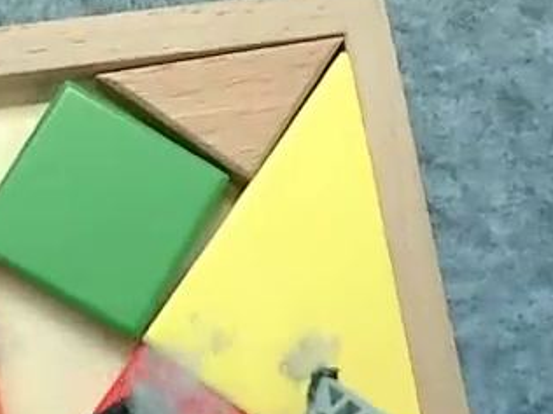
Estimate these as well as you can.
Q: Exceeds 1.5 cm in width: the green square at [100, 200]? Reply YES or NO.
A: YES.
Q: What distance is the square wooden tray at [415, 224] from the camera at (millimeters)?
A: Roughly 151 mm from the viewpoint.
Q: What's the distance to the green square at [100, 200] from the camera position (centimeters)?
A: It's about 14.3 cm away.
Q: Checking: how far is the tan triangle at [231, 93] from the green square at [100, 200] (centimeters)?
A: Straight line: 3.2 cm.
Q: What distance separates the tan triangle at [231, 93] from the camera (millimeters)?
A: Looks like 149 mm.
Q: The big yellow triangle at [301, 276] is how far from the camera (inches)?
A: Depth: 5.7 in.
